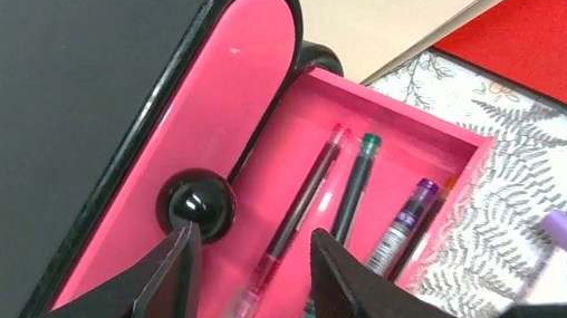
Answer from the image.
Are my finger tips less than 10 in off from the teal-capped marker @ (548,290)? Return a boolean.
true
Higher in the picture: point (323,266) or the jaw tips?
the jaw tips
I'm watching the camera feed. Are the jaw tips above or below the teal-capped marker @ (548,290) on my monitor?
above
